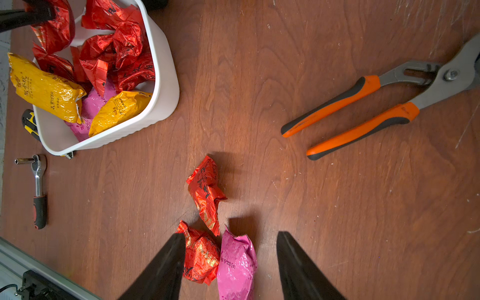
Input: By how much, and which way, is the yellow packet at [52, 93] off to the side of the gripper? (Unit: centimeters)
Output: 26.0 cm to the left.
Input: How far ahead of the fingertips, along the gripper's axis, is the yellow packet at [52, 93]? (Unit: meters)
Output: 0.183 m.
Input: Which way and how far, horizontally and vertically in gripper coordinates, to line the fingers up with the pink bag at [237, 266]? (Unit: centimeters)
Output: 0.5 cm to the right / 11.3 cm down.
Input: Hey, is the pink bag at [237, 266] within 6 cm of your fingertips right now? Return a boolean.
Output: False
